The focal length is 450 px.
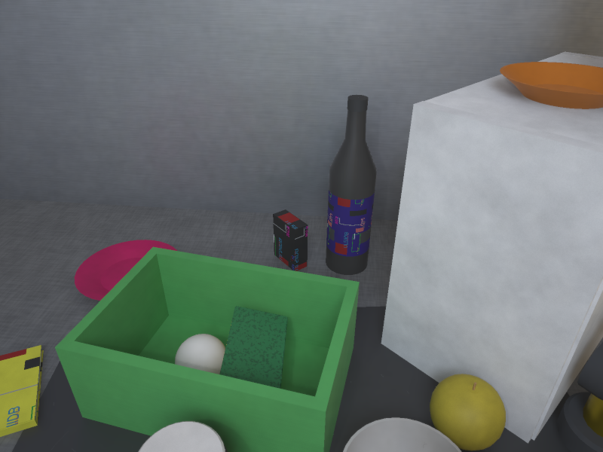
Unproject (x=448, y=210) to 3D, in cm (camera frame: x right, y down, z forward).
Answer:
(15.9, -1.7, 49.0)

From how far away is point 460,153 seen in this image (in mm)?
456

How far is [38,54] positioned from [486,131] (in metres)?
0.821

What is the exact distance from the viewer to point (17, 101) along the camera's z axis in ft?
2.954

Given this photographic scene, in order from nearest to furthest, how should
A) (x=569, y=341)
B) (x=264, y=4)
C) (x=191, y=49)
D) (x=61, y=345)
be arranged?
(x=569, y=341), (x=61, y=345), (x=264, y=4), (x=191, y=49)

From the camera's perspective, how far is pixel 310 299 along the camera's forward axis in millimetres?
608

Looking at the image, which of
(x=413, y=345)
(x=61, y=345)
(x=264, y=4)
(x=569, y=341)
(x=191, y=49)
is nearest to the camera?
(x=569, y=341)

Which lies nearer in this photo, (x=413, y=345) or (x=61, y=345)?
(x=61, y=345)

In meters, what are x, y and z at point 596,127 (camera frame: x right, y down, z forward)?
(0.271, -0.090, 0.416)

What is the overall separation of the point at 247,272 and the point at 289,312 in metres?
0.082

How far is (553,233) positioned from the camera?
41.6cm

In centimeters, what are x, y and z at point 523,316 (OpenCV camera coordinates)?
(23.0, 9.4, 47.1)

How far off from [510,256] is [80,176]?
2.865ft

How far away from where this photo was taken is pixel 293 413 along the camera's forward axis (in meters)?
0.438

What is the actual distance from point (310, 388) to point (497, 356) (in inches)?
9.11

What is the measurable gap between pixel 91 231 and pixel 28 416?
1.444ft

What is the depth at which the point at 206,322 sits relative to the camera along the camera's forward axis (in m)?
0.688

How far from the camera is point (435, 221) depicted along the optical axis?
509 mm

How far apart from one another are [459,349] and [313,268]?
0.319 meters

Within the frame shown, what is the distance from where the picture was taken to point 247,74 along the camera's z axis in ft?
2.714

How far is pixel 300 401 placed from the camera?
0.433 meters

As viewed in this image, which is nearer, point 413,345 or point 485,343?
point 485,343

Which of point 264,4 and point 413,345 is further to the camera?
point 264,4
